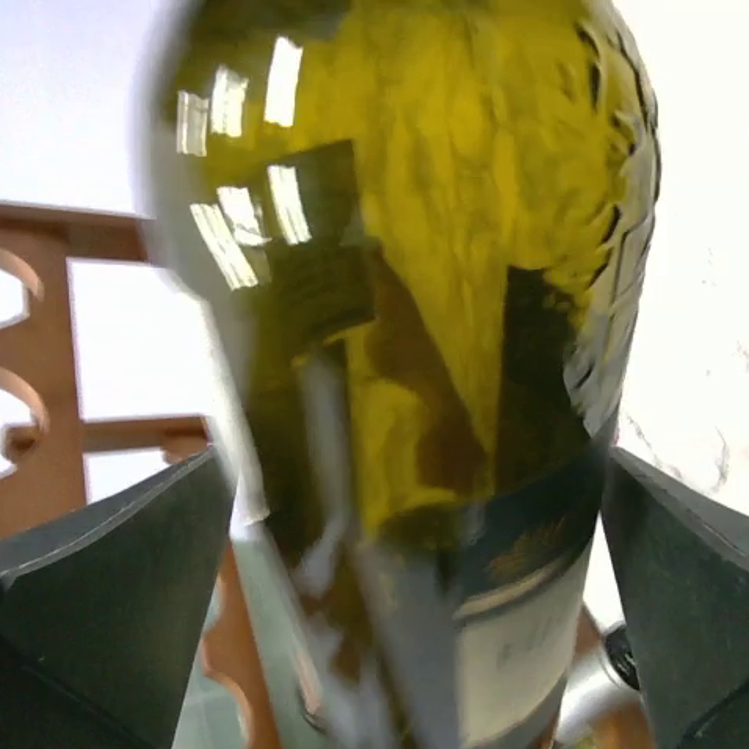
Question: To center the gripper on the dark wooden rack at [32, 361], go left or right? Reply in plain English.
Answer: Measured against the claw, the dark wooden rack at [32, 361] lies left.

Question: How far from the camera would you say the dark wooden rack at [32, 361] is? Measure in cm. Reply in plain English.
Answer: The distance from the camera to the dark wooden rack at [32, 361] is 30.4 cm.

